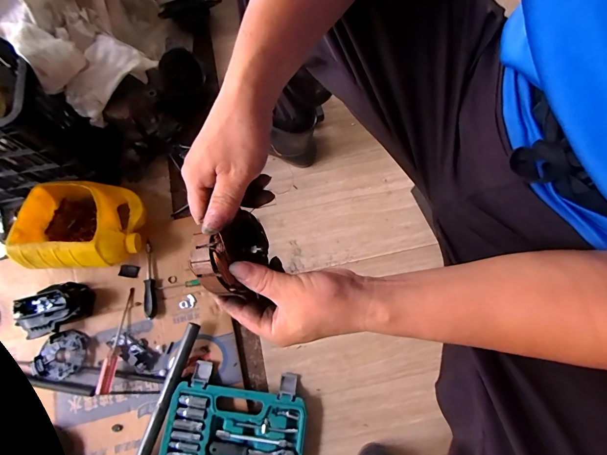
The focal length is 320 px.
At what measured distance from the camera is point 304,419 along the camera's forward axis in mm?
587

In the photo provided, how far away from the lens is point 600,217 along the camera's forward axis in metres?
0.272

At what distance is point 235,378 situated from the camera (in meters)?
0.635

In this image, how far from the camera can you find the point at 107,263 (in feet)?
2.086

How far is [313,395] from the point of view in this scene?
0.635 metres

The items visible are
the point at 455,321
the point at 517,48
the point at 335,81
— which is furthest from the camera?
the point at 335,81

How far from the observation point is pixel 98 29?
66.4 cm

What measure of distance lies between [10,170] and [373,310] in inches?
29.21

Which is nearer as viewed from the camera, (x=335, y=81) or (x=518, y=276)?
(x=518, y=276)

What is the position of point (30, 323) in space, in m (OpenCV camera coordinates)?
(-0.522, 0.184, 0.612)

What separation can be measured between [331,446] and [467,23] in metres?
0.707

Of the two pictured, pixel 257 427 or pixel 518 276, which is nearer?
pixel 518 276

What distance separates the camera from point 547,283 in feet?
0.839

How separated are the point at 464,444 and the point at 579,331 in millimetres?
157

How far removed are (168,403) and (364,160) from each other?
65.5 centimetres

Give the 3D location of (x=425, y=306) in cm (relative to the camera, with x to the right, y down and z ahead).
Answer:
(10.1, 6.5, 26.4)

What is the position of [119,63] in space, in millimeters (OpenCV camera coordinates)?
(-347, -308, 602)

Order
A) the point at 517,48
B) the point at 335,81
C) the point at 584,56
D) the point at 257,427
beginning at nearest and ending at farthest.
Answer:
the point at 584,56, the point at 517,48, the point at 335,81, the point at 257,427

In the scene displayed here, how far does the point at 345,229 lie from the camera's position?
0.721 metres

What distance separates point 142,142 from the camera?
76.1cm

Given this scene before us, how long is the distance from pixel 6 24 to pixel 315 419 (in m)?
0.899

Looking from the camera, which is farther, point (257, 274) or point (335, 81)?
point (335, 81)

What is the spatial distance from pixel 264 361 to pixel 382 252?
0.341m
